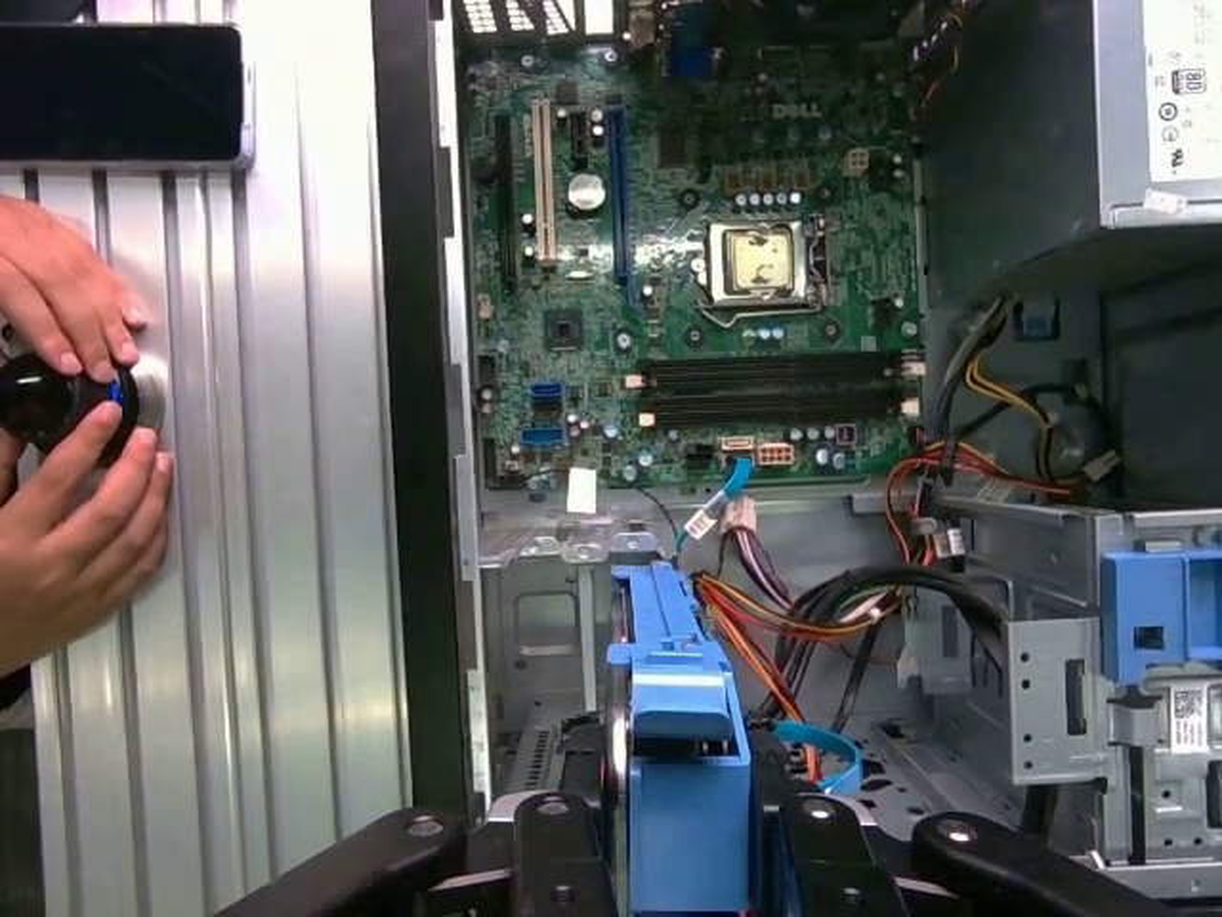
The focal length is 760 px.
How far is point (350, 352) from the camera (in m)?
0.436
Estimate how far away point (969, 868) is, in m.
0.099
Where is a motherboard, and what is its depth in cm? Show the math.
Position in the image: (694, 237)
Opposite edges: (686, 62), (703, 482)
Size in the image = √((703 - 686)² + (482 - 62)²) = 420 px
True size ≈ 23.1 cm
Depth = focal length · true size / size in the image = 760 · 23.1 / 420 = 41.8 cm
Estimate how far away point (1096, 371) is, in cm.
42.8
